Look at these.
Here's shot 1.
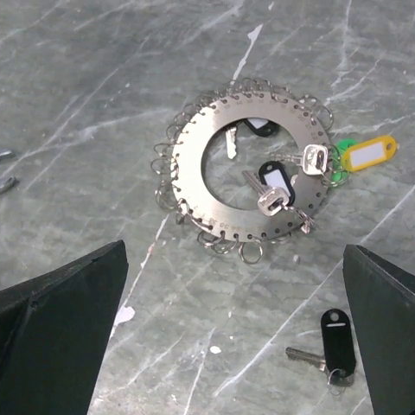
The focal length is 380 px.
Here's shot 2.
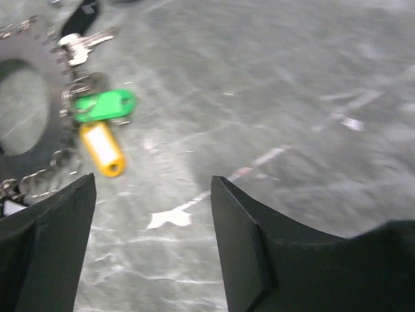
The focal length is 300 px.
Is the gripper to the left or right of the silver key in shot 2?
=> right
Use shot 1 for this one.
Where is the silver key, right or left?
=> right
